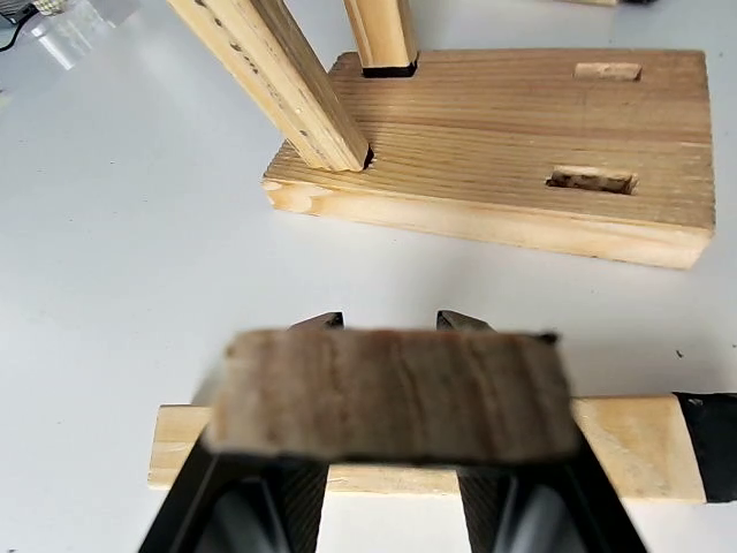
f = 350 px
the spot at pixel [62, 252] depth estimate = 24.9 cm
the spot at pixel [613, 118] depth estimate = 18.4 cm
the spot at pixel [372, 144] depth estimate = 21.1 cm
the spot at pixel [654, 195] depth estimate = 15.6 cm
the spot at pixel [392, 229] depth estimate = 20.7 cm
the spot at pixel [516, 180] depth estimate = 17.9 cm
